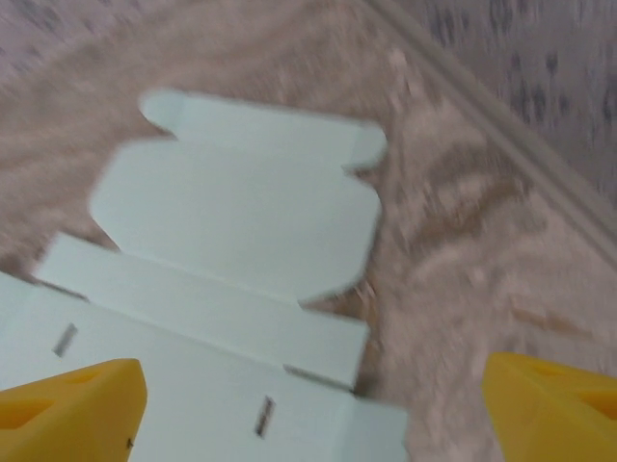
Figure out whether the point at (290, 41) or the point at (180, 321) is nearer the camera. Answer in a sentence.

When the point at (180, 321) and the point at (290, 41) are compared by distance to the camera, the closer is the point at (180, 321).

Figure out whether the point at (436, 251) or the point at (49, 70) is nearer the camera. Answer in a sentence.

When the point at (49, 70) and the point at (436, 251) are compared by distance to the camera, the closer is the point at (436, 251).

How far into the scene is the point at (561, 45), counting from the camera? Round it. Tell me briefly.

The point at (561, 45) is at a depth of 26 cm.

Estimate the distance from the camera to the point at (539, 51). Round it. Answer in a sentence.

From the lens, the point at (539, 51) is about 28 cm away.

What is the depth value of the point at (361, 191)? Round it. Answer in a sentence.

The point at (361, 191) appears at a camera distance of 27 cm.

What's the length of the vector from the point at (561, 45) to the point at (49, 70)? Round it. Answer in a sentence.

The real-world distance between the point at (561, 45) and the point at (49, 70) is approximately 45 cm.

